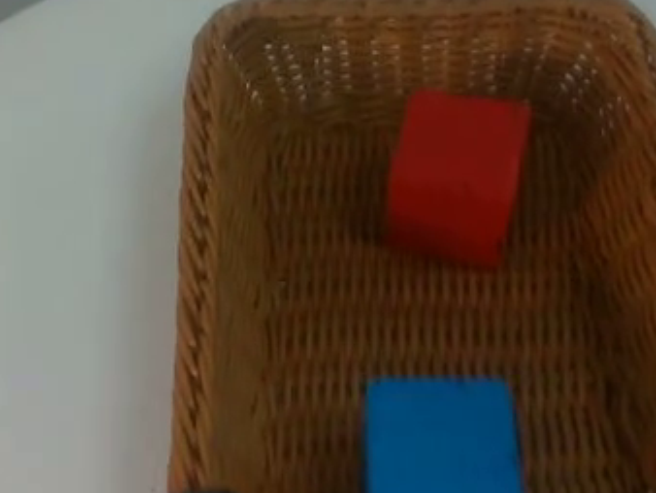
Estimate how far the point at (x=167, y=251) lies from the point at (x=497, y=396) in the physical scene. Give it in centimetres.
Around 17.3 centimetres, point to point.
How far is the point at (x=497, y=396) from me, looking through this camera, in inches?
Around 16.1 inches.
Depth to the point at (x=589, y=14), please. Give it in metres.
That's 0.511 metres.
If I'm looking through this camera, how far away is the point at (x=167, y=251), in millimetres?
Roughly 515 millimetres from the viewpoint.
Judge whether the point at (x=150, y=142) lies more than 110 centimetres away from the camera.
no
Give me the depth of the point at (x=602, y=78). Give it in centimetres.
Roughly 51.6 centimetres.
